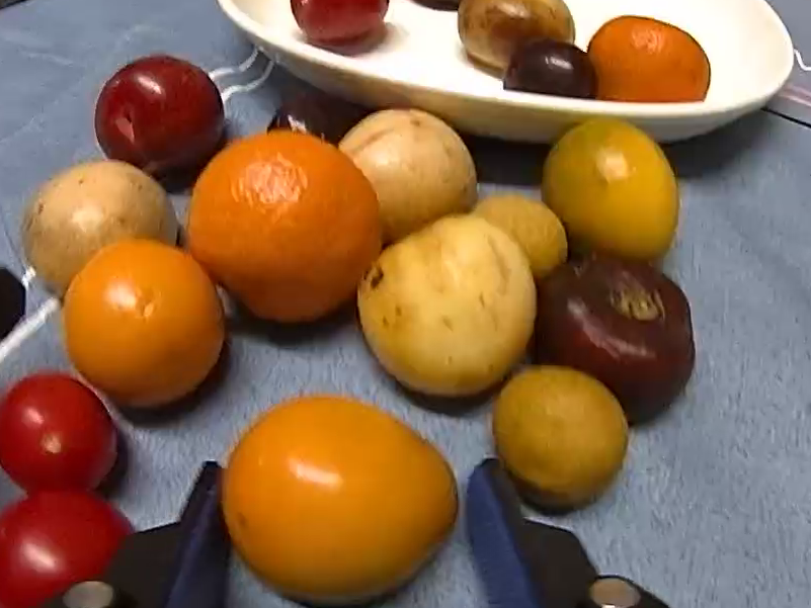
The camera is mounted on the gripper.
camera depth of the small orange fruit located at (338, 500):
4in
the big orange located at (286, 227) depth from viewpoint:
5in
